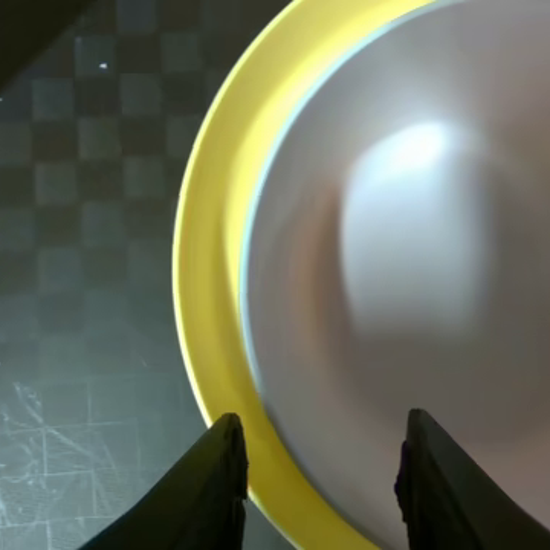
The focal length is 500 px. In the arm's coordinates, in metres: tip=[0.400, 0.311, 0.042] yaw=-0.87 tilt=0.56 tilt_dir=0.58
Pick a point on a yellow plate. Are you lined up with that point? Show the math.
Yellow plate: at (213, 289)
Going straight down, the gripper lands at: (306, 428)
Error right in the image ≈ -0.024 m
Error up in the image ≈ 0.033 m
Image right, in the arm's axes = (cos(yaw), sin(yaw)) = (cos(-0.87), sin(-0.87)) = (0.645, -0.764)
Image up, in the arm's axes = (-sin(yaw), cos(yaw)) = (0.764, 0.645)
Move = error right × image right + error up × image up = -0.024 × (0.645, -0.764) + 0.033 × (0.764, 0.645) = (0.010, 0.040) m
Target = tip + move = (0.400, 0.311) + (0.010, 0.040) = (0.410, 0.351) m
Length of the move = √(0.010² + 0.040²) = 0.041 m
Lined up (within 0.02 m)? 0.041 ≥ 0.02, so no
